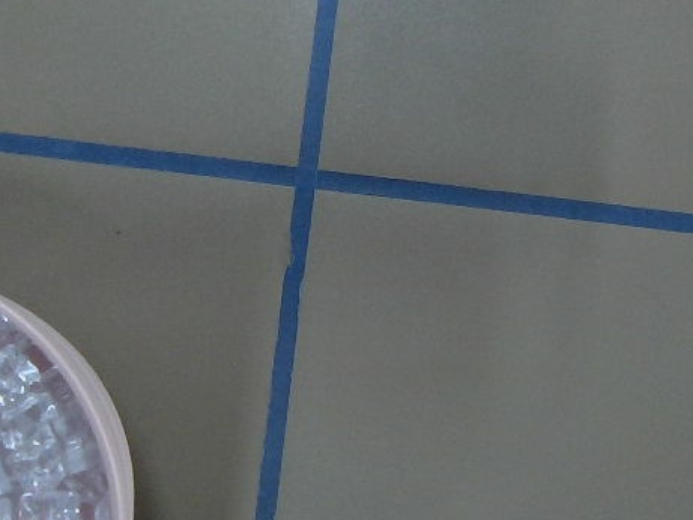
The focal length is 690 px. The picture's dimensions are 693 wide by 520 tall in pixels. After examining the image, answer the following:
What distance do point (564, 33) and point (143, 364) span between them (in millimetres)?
272

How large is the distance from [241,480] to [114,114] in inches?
7.62

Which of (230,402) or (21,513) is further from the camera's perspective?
(230,402)

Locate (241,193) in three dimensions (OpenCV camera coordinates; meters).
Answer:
(-0.053, -0.034, 0.354)

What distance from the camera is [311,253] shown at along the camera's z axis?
353 mm

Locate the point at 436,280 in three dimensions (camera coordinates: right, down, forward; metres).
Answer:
(0.046, 0.010, 0.352)

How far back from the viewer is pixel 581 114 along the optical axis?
35.3 cm

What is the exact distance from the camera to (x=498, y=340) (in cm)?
35.1

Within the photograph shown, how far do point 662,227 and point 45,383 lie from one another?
11.89 inches

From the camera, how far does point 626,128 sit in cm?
35.3

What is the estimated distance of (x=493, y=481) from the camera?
1.145ft

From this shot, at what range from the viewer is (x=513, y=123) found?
1.159ft

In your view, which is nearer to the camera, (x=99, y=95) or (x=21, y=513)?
(x=21, y=513)

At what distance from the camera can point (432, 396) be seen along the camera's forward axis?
35.1 cm

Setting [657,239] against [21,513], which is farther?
[657,239]

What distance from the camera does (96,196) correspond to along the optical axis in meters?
0.355

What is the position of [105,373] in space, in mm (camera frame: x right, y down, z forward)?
(-119, 56, 352)

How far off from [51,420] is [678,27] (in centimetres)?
35.5

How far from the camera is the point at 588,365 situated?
35.0cm

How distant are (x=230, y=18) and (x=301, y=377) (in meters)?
0.185

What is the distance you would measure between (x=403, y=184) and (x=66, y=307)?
179 mm
